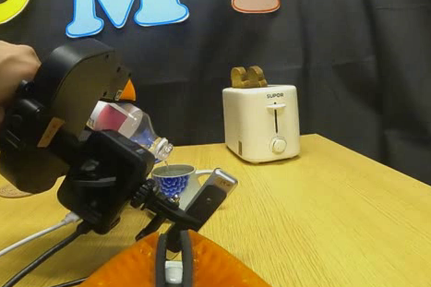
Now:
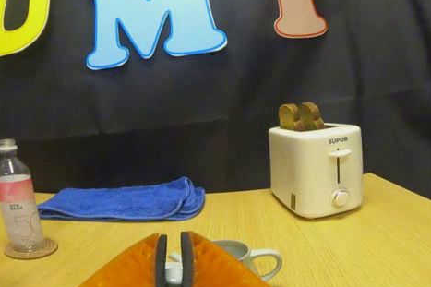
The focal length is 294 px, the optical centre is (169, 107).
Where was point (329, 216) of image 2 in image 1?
[271, 161]
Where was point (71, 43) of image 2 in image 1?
[52, 15]
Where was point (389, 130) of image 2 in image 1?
[333, 97]
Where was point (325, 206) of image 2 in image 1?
[266, 152]
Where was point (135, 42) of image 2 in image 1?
[109, 14]
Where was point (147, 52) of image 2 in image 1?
[119, 22]
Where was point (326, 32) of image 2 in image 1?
[278, 9]
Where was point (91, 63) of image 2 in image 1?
[70, 32]
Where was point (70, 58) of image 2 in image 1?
[51, 28]
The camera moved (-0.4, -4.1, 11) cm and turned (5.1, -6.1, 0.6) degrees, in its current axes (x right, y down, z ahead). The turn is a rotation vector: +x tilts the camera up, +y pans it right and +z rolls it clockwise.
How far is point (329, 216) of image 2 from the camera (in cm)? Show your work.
Same point in image 1: (271, 161)
Lens distortion: too large to triangulate
Estimated depth ≈ 41.7 cm
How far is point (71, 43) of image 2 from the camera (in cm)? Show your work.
Same point in image 1: (52, 15)
Lens distortion: too large to triangulate
Estimated depth ≈ 72.5 cm
